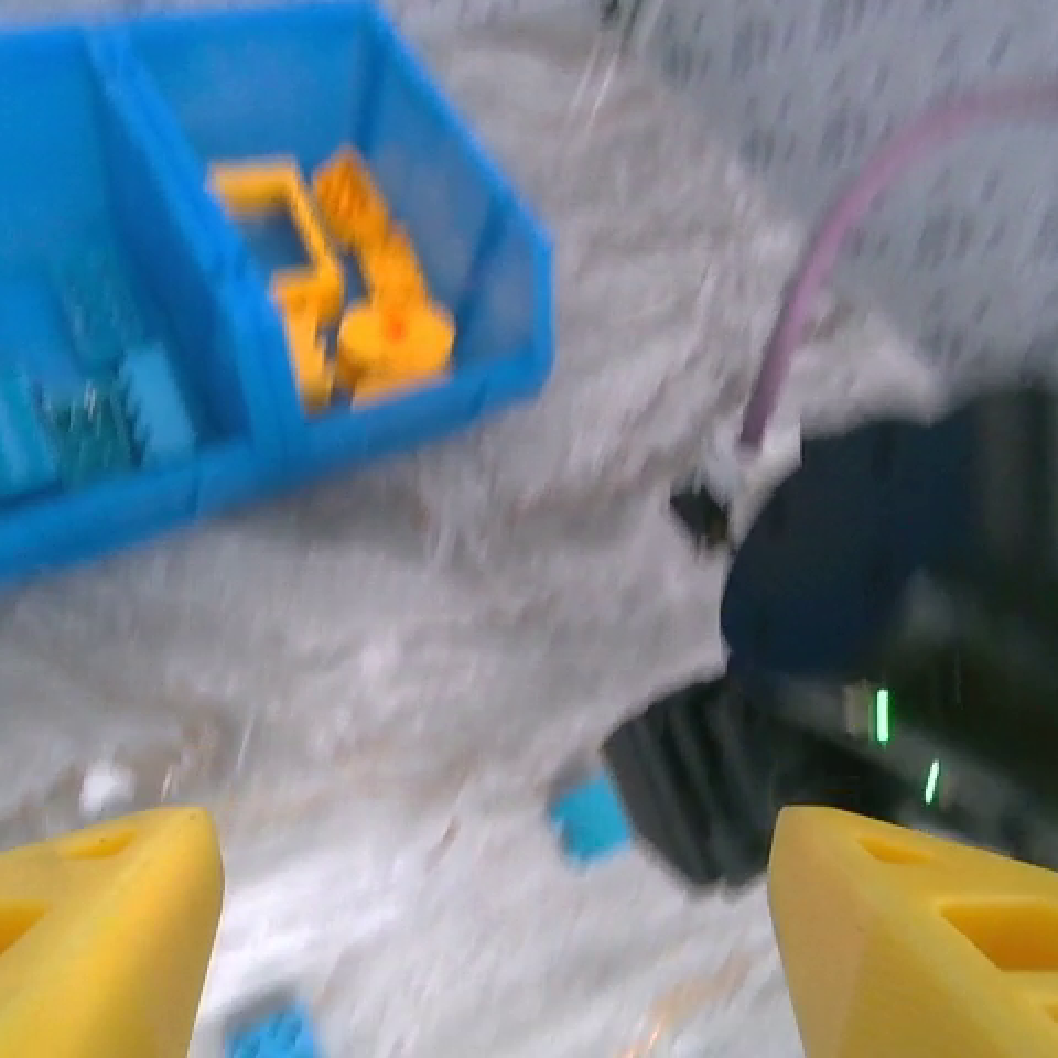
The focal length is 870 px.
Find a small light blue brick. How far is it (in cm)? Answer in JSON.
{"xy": [591, 821], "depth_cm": 38.3}
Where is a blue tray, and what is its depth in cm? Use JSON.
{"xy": [3, 252], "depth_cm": 47.2}
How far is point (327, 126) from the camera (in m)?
0.525
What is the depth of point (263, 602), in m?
0.420
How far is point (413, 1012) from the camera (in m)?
0.352
